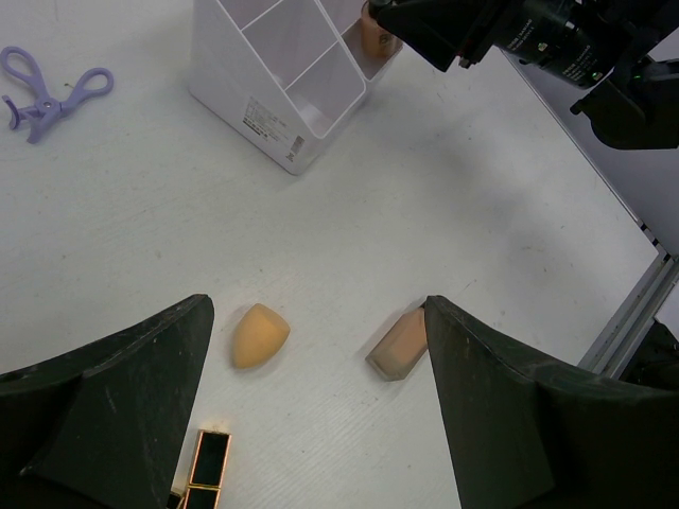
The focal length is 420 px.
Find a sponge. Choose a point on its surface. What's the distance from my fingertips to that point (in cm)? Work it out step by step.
Where the fingertips would meet: pixel (316, 305), depth ≈ 14.9 cm
Sponge: pixel (262, 331), depth ≈ 33.2 cm
Ahead = object depth − fingertip depth = 33.2 − 14.9 = 18.3 cm
Right of the fingertips ≈ -5.0 cm
Down from the fingertips ≈ 4.1 cm
Distance = √(ahead² + right² + down²) = √(18.3² + (-5.0)² + 4.1²) = 19.4 cm
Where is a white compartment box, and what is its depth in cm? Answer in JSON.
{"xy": [281, 68], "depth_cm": 44.5}
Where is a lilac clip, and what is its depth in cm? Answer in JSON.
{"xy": [46, 110], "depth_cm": 35.2}
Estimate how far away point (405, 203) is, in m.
0.477
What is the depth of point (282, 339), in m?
0.344
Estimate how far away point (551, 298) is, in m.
0.512
